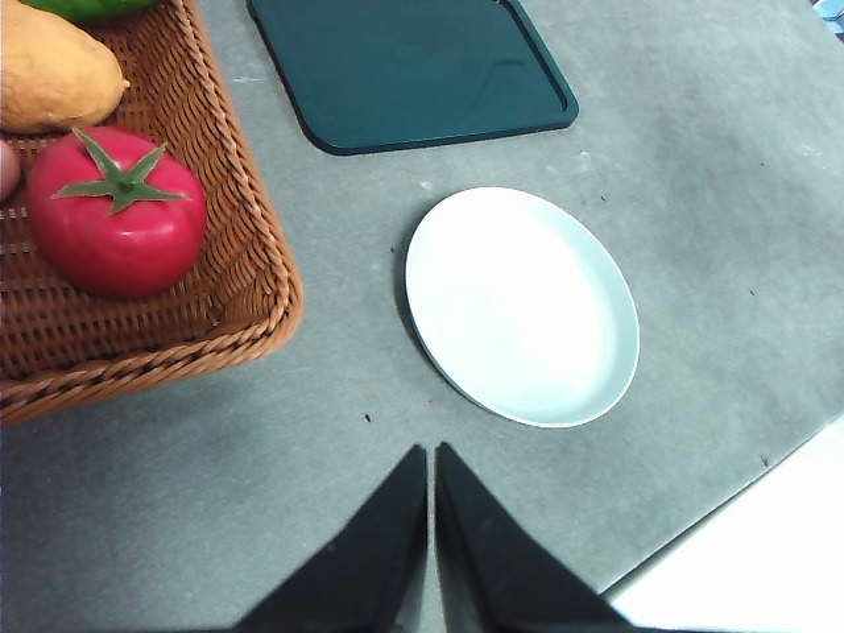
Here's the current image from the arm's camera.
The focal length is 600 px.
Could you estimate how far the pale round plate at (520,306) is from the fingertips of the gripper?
32.3 cm.
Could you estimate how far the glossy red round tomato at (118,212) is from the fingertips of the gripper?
21.8 cm.
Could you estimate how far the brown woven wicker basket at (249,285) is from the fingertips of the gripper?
22.7 cm.
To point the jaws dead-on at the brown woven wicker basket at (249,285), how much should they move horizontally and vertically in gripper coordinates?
Left: 9.9 cm, then down: 2.6 cm.
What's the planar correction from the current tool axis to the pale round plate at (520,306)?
Right: 6.4 cm, then down: 7.5 cm.
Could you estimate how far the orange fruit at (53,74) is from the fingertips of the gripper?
30.7 cm.
